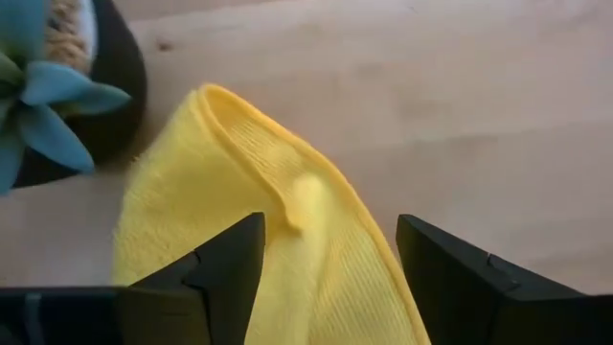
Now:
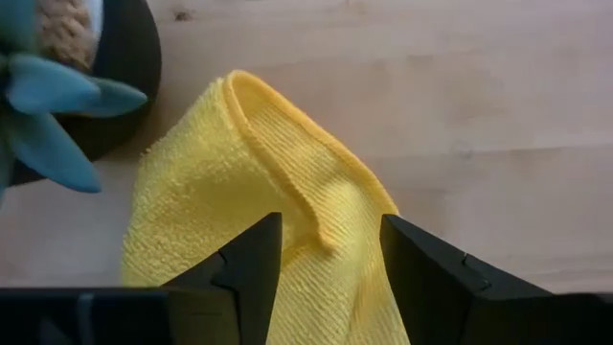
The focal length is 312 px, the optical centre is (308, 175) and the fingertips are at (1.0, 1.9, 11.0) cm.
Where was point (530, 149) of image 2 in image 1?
[472, 137]
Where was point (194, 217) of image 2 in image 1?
[178, 210]
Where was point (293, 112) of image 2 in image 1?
[260, 116]
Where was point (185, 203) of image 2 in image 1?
[169, 198]
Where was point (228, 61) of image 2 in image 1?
[205, 79]
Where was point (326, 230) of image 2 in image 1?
[293, 214]
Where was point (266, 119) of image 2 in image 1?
[237, 125]
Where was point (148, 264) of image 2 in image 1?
[137, 255]
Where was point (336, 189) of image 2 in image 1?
[302, 180]
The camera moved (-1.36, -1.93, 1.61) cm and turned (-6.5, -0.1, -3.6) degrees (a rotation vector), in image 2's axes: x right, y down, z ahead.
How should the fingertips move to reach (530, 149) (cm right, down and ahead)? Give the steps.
Match in image 1: (472, 137)
Lens distortion: small
Without the rotation = (472, 137) rotated by (6.5, 0.1, 3.6) degrees = (479, 111)
Parallax in x = 479 - 530 = -51 px
Pixels from centre = 479 - 308 = 171 px
Depth = (focal length * move right - pixels from centre * move ahead) / parallax = (312 * (-1.36) - 171 * 1.61) / (-51) = (-424.32 - 275.31) / (-51) = -699.63 / (-51) = 13.7 cm
Right of the camera ≈ 9.9 cm
Down from the camera ≈ -1.2 cm
Offset = (right, down, depth) - fingertips = (9.9, -1.2, 13.7) - (1.0, 1.9, 11.0) = (8.9, -3.1, 2.7) cm
Would the fingertips close on that exact spot? no
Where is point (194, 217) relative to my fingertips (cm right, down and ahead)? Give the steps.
Match in image 1: (178, 210)
Lens distortion: small
Without the rotation = (178, 210) rotated by (6.5, 0.1, 3.6) degrees = (178, 166)
Parallax in y = 166 - 217 = -51 px
Pixels from centre = 166 - 175 = -9 px
Depth = (focal length * move down - pixels from centre * move ahead) / parallax = (312 * (-1.93) - (-9) * 1.61) / (-51) = (-602.16 - (-14.49)) / (-51) = -587.67 / (-51) = 11.5 cm
Right of the camera = (x - centre x) * depth / focal length = (194 - 308) * 11.5 / 312 = -4.2 cm
Down from the camera = (y - centre y) * depth / focal length = (217 - 175) * 11.5 / 312 = 1.5 cm
Offset = (right, down, depth) - fingertips = (-4.2, 1.5, 11.5) - (1.0, 1.9, 11.0) = (-5.2, -0.4, 0.5) cm
Would the fingertips close on that exact spot? no
